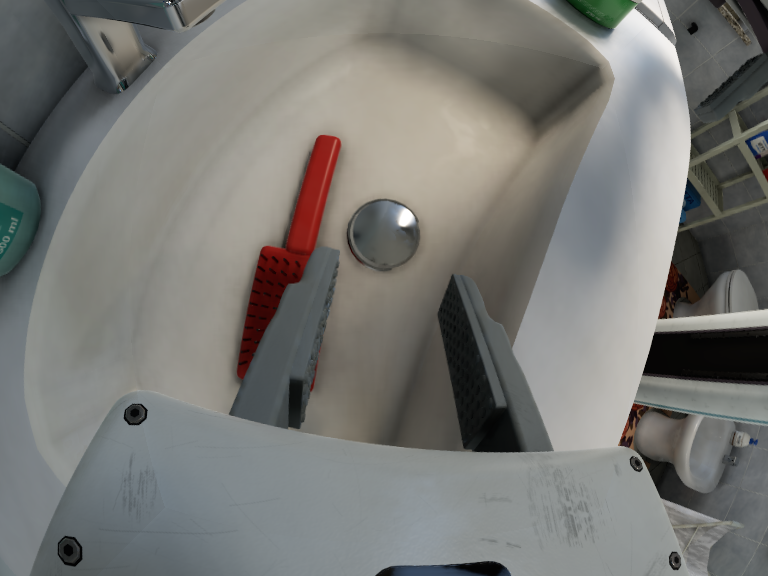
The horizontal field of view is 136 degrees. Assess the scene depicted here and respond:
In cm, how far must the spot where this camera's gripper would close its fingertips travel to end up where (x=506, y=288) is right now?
8.0

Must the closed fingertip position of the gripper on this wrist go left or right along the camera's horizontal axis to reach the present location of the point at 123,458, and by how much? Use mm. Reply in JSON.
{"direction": "left", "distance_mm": 40}

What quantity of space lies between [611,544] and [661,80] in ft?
1.524

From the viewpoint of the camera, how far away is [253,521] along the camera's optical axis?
0.100ft

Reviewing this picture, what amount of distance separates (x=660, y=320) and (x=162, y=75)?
37.31 inches

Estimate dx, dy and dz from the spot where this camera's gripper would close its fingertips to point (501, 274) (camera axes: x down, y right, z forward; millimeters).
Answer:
(-1, 72, 52)

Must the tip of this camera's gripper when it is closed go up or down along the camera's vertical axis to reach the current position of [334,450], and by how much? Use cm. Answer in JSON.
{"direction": "down", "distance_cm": 3.1}

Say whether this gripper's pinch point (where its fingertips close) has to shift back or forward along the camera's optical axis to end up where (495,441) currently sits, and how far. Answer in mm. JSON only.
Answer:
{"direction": "back", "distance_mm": 71}

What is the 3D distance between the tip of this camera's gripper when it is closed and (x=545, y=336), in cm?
9.5

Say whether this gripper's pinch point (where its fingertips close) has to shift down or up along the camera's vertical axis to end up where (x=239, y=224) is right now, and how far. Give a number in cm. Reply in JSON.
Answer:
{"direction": "up", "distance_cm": 4.7}

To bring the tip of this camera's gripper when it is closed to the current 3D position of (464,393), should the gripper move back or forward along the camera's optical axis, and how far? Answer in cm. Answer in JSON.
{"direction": "back", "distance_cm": 5.2}

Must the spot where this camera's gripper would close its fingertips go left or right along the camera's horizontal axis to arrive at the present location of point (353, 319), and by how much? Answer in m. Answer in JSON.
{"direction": "left", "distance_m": 0.028}

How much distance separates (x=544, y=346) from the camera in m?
0.163

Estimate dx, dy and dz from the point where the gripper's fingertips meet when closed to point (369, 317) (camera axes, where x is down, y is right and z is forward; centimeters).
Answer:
(3.1, -1.5, 11.5)

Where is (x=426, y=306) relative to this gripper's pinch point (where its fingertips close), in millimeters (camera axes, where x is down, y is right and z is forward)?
(22, 31, 111)

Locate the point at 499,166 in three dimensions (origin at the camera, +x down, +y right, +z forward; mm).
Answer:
(-119, 113, 290)

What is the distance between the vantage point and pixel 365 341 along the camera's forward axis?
258 millimetres

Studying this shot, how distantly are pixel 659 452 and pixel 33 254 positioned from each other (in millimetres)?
1905

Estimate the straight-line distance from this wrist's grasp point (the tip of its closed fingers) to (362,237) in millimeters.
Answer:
123

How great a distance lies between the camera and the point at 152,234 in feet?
0.709
